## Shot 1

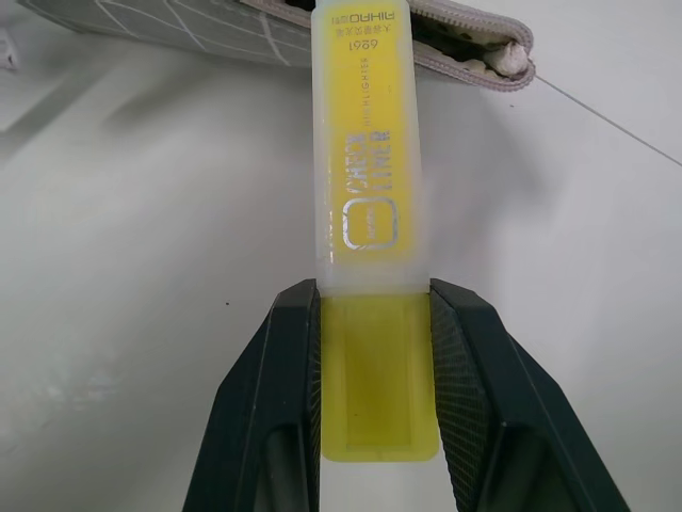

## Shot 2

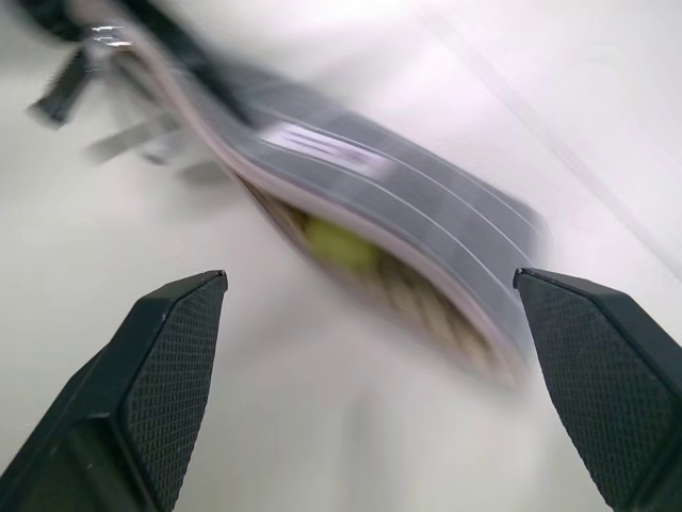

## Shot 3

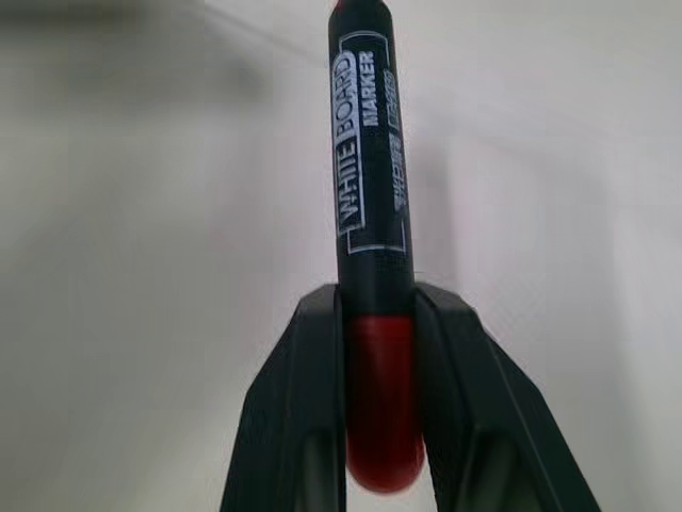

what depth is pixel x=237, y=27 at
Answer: 229 mm
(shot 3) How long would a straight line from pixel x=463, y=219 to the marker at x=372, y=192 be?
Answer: 109 mm
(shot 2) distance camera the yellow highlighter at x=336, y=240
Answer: 165 mm
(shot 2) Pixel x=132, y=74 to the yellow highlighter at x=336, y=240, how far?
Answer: 101 mm
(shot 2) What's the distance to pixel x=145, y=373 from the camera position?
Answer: 61 mm
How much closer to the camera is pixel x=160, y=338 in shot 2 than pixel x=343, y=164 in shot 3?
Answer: 27 mm
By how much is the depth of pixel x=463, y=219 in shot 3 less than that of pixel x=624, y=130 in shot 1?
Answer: 31 mm
